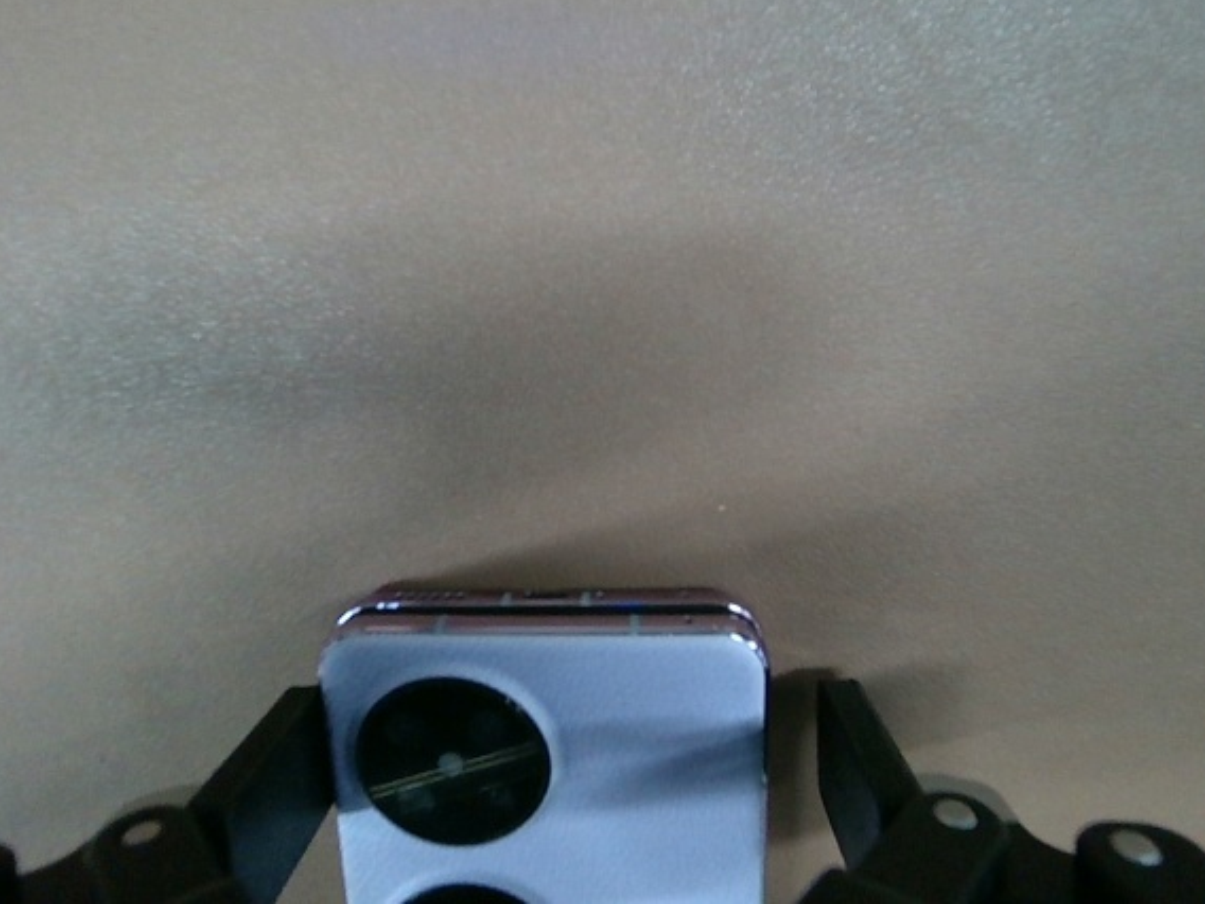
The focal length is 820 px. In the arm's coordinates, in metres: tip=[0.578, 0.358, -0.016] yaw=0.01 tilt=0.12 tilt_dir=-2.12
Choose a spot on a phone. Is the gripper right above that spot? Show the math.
Phone: pixel (544, 745)
Spot straight below the gripper: (577, 696)
Gap right in the image ≈ -0.001 m
Gap up in the image ≈ 0.010 m (measured in the arm's xy plane; from this camera angle, the point appears below the landing spot)
Image right, in the arm's axes = (cos(yaw), sin(yaw)) = (cos(0.01), sin(0.01)) = (1.000, 0.010)
Image up, in the arm's axes = (-sin(yaw), cos(yaw)) = (-0.010, 1.000)
Move = gap right · image right + gap up · image up = -0.001 · (1.000, 0.010) + 0.010 · (-0.010, 1.000) = (-0.001, 0.010) m
Target = tip + move = (0.578, 0.358) + (-0.001, 0.010) = (0.577, 0.368) m
Distance to move = √((-0.001)² + 0.010²) = 0.010 m
Lined up (within 0.02 m)? 0.010 < 0.02, so yes
